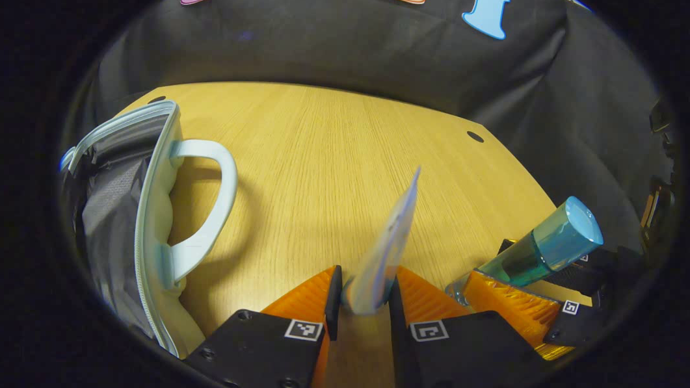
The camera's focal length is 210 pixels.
Query: The point at (417, 136) and the point at (393, 112): how much farther off is the second one? No need to be exact.
Result: 7 centimeters.
Query: Say the depth of the point at (451, 45). No need to be exact.
Result: 33 centimeters.
Query: Which is farther out, the point at (503, 192) or the point at (417, 116)?
Result: The point at (417, 116).
